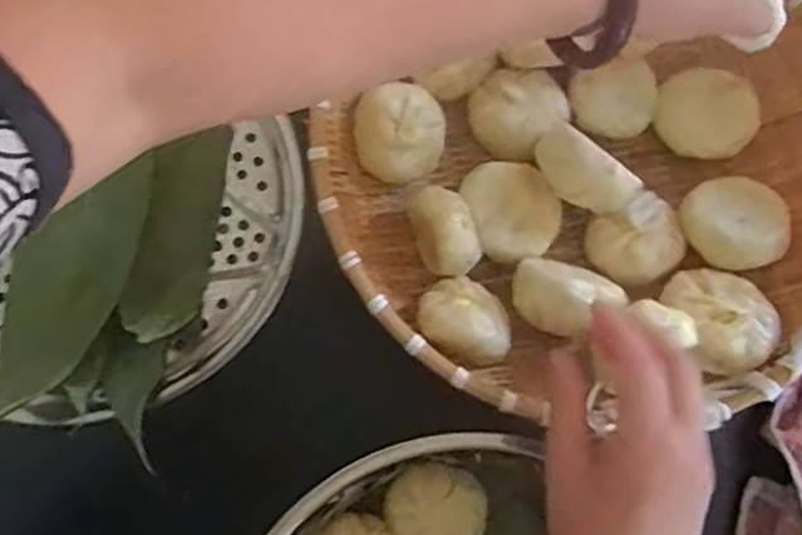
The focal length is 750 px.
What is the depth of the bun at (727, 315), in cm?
49.2
